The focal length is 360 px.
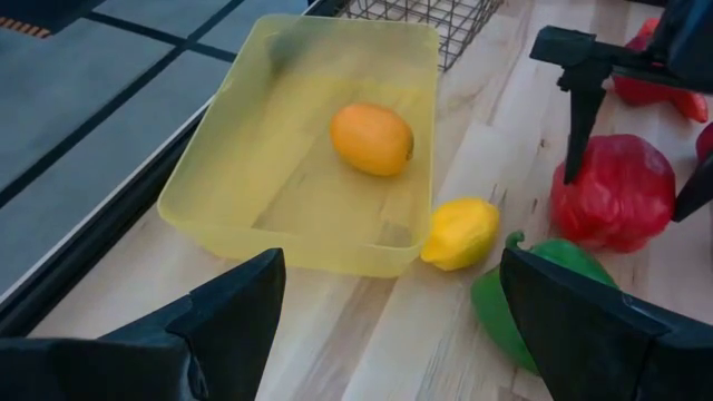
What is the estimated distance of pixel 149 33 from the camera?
2001 millimetres

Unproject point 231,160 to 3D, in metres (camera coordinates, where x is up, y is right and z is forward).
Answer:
(0.041, -0.122, 0.343)

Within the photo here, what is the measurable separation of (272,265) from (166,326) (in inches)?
1.36

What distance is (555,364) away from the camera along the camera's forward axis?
3.20 inches

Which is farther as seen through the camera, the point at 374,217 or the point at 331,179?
the point at 331,179

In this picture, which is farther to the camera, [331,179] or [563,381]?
[331,179]

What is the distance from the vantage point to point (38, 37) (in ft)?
6.599

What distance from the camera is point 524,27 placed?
1.544ft

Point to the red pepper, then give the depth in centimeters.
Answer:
(618, 195), 24.5 centimeters

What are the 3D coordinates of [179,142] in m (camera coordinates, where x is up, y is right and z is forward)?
(0.061, -0.174, 0.348)

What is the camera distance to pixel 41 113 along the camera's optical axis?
5.464 feet

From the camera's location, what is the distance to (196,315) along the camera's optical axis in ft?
0.215

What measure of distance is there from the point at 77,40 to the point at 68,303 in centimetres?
238.2

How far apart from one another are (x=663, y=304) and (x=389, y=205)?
0.724 feet

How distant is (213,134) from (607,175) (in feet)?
1.012

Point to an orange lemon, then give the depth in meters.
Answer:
(371, 138), 0.300 meters

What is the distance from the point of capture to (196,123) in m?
0.365

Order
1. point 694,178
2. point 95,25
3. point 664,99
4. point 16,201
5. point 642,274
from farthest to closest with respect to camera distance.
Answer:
point 95,25
point 16,201
point 664,99
point 642,274
point 694,178

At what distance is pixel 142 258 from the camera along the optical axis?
297mm
